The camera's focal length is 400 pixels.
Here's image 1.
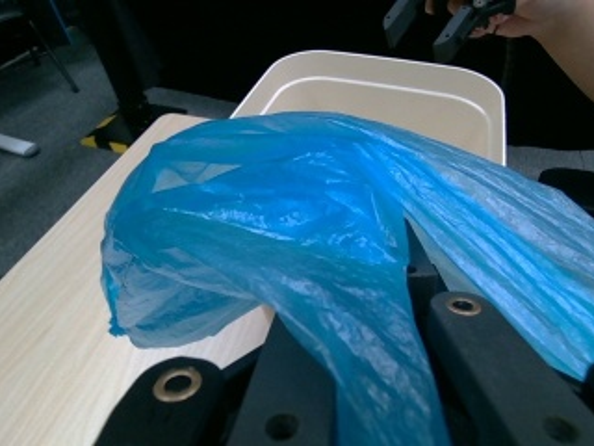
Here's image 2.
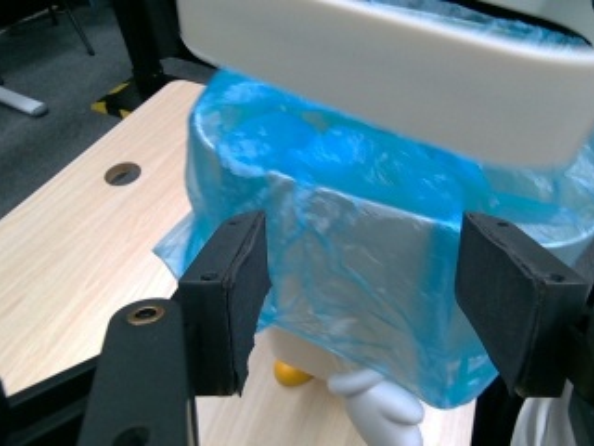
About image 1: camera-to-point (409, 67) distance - 30.0 cm.
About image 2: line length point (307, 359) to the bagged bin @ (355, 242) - 19.6 cm.
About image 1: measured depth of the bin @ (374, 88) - 31.9 cm.
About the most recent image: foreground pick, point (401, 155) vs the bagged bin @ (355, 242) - The bagged bin @ (355, 242).
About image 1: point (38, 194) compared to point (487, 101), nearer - Point (487, 101).
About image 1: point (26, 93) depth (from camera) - 217.5 cm.
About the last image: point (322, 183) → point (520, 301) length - 8.7 cm.
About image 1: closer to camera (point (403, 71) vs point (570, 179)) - Point (403, 71).
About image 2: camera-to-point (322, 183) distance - 14.8 cm.
